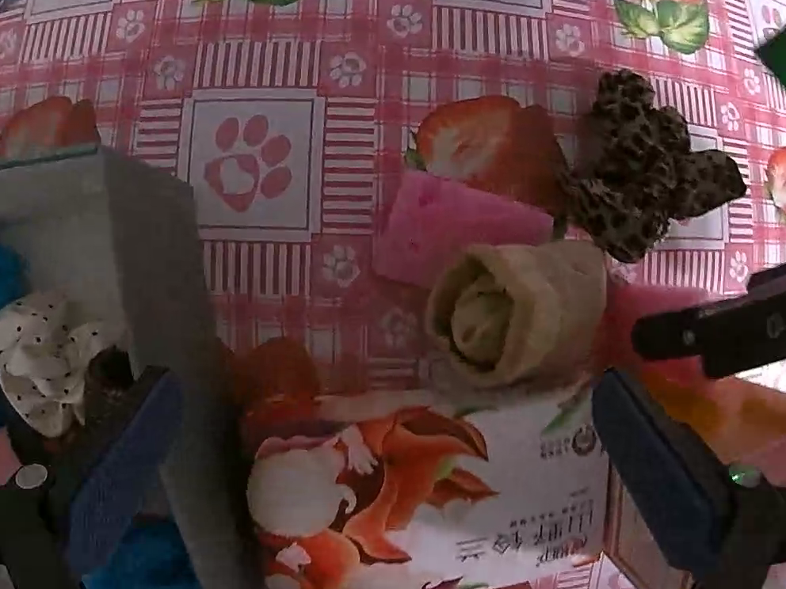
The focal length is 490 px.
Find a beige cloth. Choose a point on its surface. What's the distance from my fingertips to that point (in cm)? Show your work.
Where the fingertips would meet: pixel (387, 355), depth ~ 13.1 cm
Beige cloth: pixel (511, 315), depth ~ 17.3 cm
Ahead = object depth - fingertip depth = 17.3 - 13.1 = 4.2 cm
Right of the fingertips ~ 4.5 cm
Down from the fingertips ~ -0.3 cm
Straight-line distance = sqrt(ahead**2 + right**2 + down**2) = sqrt(4.2**2 + 4.5**2 + (-0.3)**2) = 6.2 cm
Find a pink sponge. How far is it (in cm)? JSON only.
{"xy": [436, 215], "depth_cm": 20.9}
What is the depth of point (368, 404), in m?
0.20
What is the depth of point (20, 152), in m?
0.22
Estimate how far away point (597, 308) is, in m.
0.18
